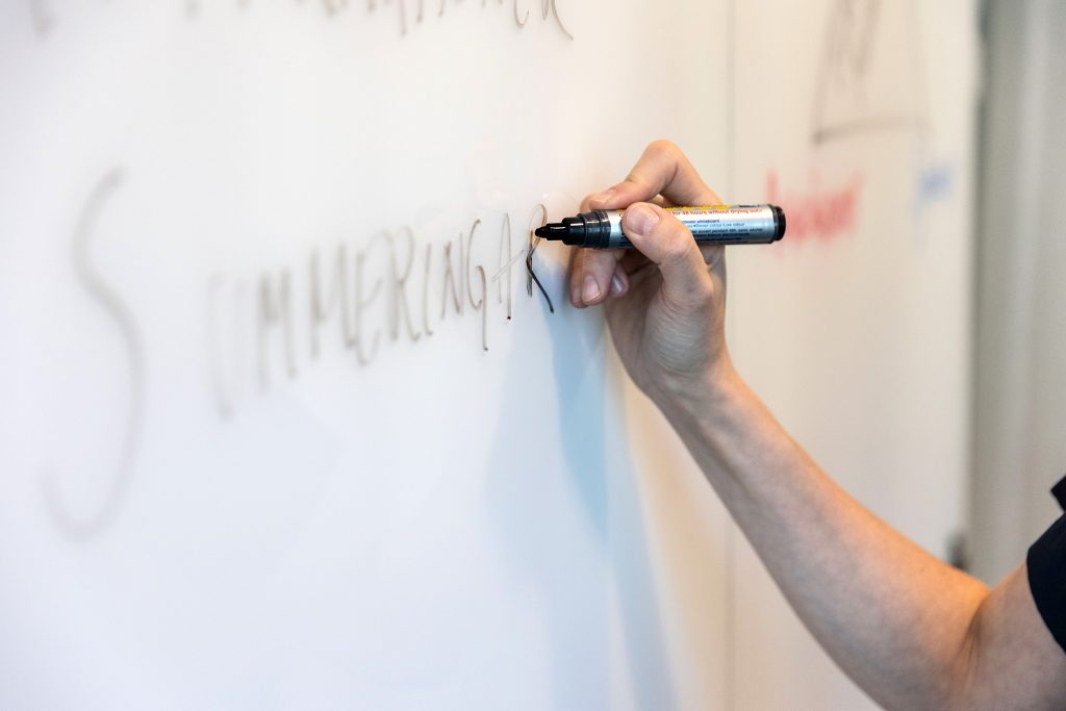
(1) Need the farther of point (378,200) and the black marker pen seen at (692,218) from the camera.
Solution: the black marker pen seen at (692,218)
(2) Need the farther of point (289,529) and point (550,373) from the camera.
Solution: point (550,373)
(3) What is the distance between the camera and point (453,72)?
Solution: 0.701 metres
(4) Q: distance between point (289,529) and the black marker pen seen at (692,218)?
Solution: 0.275 metres
